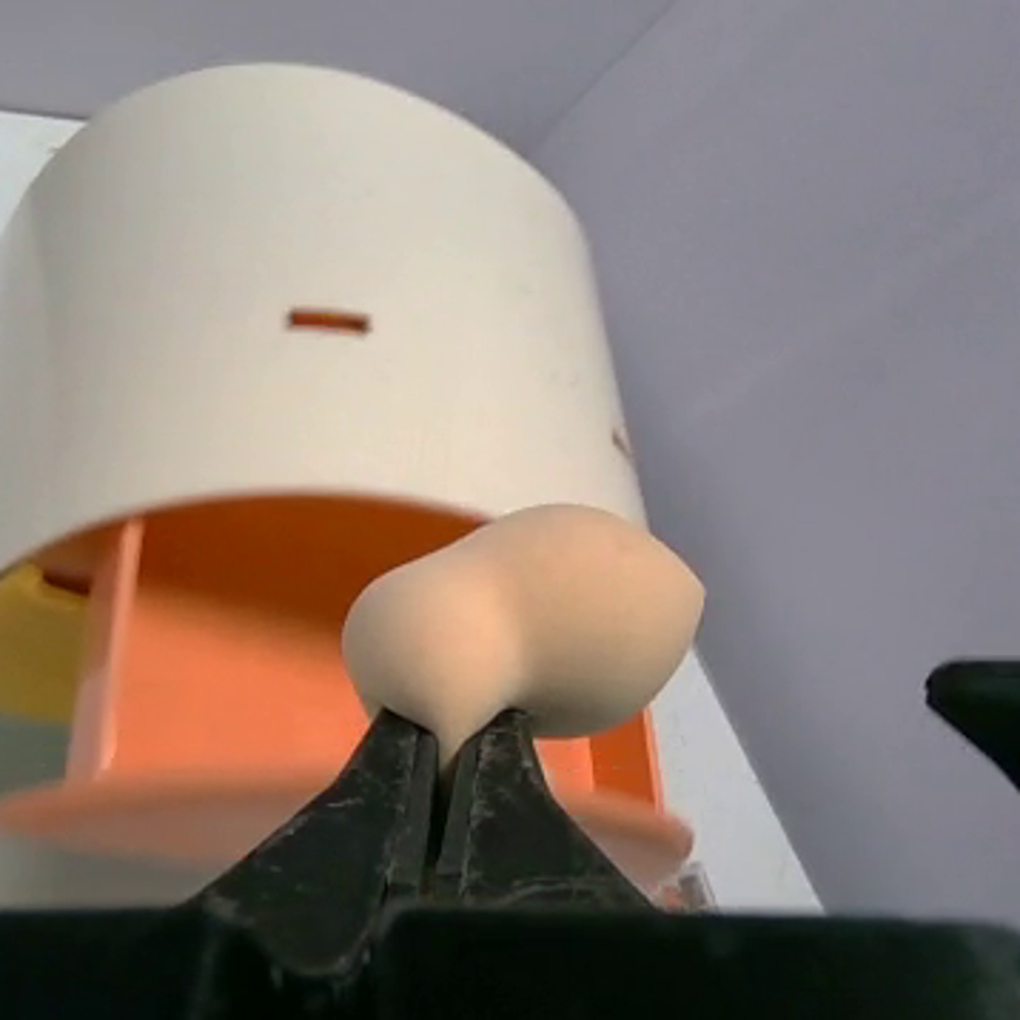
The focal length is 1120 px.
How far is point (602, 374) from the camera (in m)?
0.387
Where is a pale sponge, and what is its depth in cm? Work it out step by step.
Location: (557, 613)
Edges: (478, 532), (577, 737)
Size in the image = √((577 − 478)² + (737 − 532)²) = 228 px
Physical size ≈ 3.0 cm
Depth = focal length × physical size / size in the image = 1120 × 3.0 / 228 = 14.7 cm
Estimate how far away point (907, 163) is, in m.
0.686
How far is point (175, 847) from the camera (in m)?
0.280
